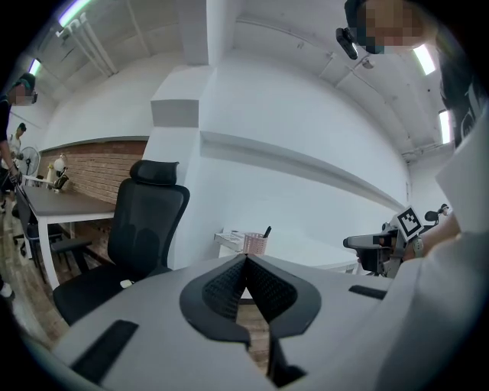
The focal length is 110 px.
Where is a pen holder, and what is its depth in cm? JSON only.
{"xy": [255, 243], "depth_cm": 37.6}
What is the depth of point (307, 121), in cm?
97.7
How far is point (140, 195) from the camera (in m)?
0.548
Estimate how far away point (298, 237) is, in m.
1.020
